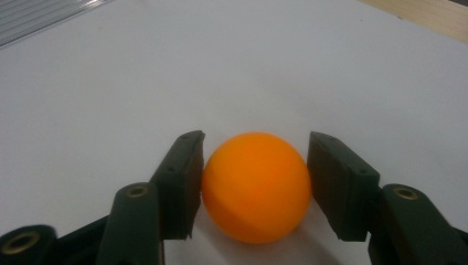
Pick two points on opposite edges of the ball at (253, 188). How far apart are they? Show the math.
Physical span ≈ 3.6 cm
Edge pixels: (201, 188), (310, 188)
Span in the image = 310 - 201 = 109 px
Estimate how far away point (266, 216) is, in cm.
7.1
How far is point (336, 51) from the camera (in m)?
0.164
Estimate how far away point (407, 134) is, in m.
0.127
